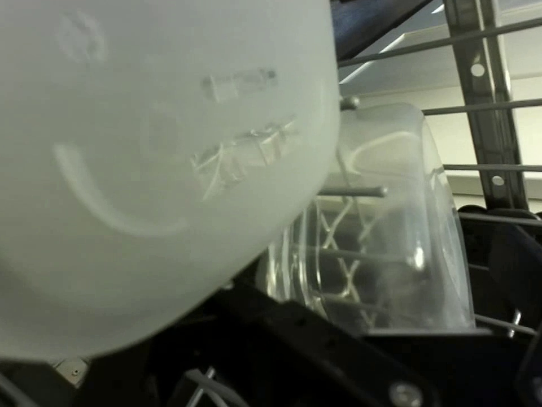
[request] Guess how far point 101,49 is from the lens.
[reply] It's roughly 3.1 in from the lens.
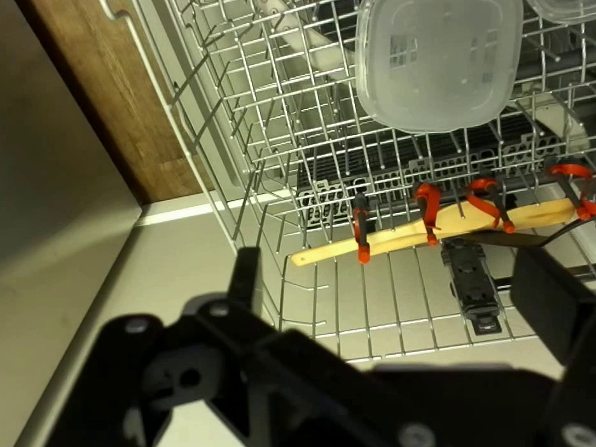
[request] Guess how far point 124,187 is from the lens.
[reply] It's roughly 49.4 in from the lens.
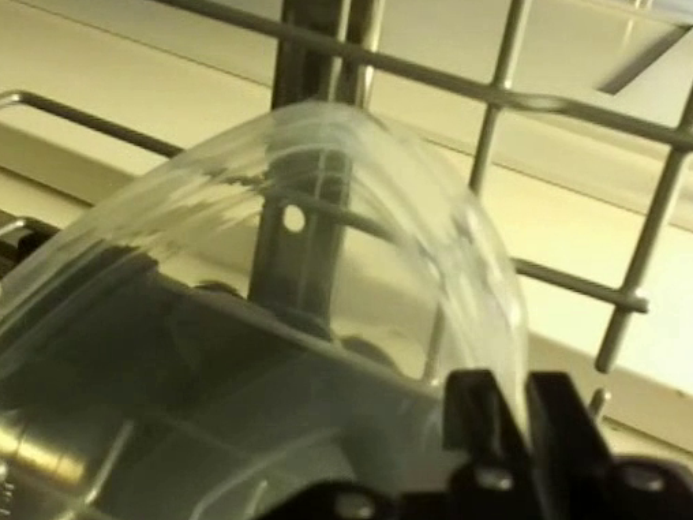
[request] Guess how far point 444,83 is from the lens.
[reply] It's roughly 9.9 in from the lens.
